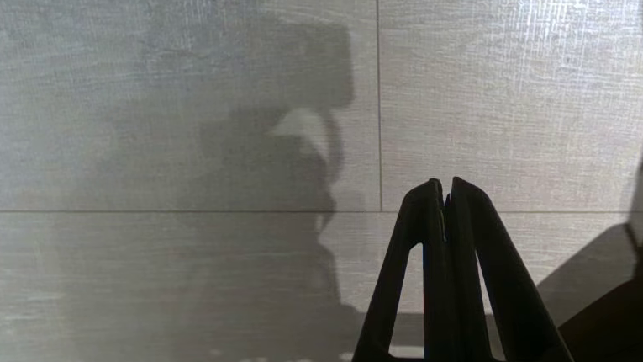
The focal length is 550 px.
Prompt: How far would I have to move to get from the spot at pixel [588, 67] to the spot at pixel [92, 165] in a straight line?
A: 135.2 centimetres B: 246.3 centimetres C: 40.7 centimetres D: 74.2 centimetres
Response: C

Prompt: How far is the spot at pixel [516, 141] from where the picture was taken?
A: 42.2 centimetres B: 21.8 centimetres C: 158.9 centimetres D: 81.9 centimetres
Response: A

Prompt: I'm checking: the spot at pixel [597, 256] further than 100 centimetres from the camera?
A: Yes B: No
Response: B

Prompt: Tell me the distance from the viewpoint to the spot at pixel [573, 250].
A: 64.1 centimetres B: 44.5 centimetres C: 21.5 centimetres D: 31.0 centimetres
Response: B

